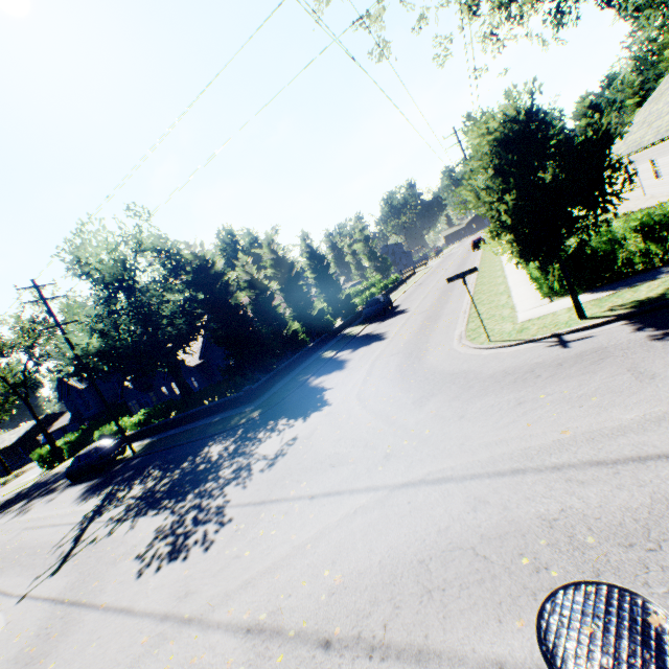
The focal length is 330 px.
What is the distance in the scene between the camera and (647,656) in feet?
9.02

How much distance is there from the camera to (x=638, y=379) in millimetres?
6039

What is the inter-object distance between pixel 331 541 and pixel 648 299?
9.73m

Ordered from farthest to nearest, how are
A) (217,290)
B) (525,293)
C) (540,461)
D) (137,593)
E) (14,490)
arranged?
1. (14,490)
2. (217,290)
3. (525,293)
4. (137,593)
5. (540,461)

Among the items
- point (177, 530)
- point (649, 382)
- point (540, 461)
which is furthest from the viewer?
point (177, 530)

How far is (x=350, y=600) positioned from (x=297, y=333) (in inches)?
845

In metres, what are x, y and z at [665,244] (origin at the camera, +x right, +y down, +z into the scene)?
(10.00, -2.73, 10.11)

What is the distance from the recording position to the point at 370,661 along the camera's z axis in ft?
12.0

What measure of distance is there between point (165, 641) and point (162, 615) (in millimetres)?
721

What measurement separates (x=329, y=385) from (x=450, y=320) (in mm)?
6856

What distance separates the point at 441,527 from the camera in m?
4.92

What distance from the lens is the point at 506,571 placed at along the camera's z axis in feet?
12.8

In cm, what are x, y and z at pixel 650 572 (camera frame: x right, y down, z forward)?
(310, 233, 328)

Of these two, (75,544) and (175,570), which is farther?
(75,544)

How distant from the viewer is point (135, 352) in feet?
72.2

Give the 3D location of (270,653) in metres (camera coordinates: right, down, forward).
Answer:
(-0.82, 4.09, 4.28)

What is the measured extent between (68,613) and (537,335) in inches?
530

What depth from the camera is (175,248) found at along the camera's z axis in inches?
961

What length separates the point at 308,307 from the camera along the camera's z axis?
30203 mm

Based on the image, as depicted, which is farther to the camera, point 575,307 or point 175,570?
point 575,307

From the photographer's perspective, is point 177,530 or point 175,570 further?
point 177,530

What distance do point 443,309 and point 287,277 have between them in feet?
46.5

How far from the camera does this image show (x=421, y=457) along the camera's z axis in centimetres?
681
